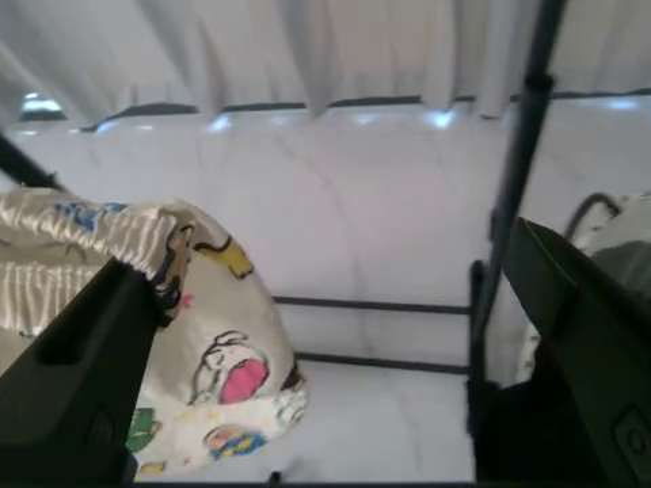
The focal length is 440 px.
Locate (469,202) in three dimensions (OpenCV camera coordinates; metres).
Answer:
(0.386, -0.111, 1.195)

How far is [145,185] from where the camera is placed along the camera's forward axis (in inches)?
58.53

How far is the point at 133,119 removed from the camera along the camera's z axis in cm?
166.3

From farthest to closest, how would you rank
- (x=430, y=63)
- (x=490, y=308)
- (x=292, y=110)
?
1. (x=292, y=110)
2. (x=430, y=63)
3. (x=490, y=308)

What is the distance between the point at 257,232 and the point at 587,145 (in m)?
0.948

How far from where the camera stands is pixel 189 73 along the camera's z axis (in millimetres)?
1437

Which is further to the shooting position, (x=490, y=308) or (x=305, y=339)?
(x=305, y=339)

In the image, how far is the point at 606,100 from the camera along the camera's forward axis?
1.256 metres

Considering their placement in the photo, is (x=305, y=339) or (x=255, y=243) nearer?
(x=305, y=339)

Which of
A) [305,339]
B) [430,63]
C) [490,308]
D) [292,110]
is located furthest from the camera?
[292,110]

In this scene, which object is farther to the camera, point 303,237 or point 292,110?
point 292,110

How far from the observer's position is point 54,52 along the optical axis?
4.824ft

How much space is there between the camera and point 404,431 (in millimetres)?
942

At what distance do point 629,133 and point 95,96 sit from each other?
1.761m

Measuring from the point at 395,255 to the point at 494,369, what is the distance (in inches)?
14.29

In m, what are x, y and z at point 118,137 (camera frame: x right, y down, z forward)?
(-0.786, -0.404, 1.639)

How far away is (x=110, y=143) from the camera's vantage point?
1.636 metres

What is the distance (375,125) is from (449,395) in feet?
2.748

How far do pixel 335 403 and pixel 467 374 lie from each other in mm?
299

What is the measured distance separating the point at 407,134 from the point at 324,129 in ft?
0.882

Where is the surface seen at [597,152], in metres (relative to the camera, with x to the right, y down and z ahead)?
(0.728, -0.246, 1.194)

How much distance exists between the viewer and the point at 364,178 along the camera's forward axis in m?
1.307

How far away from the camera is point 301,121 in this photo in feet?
4.846
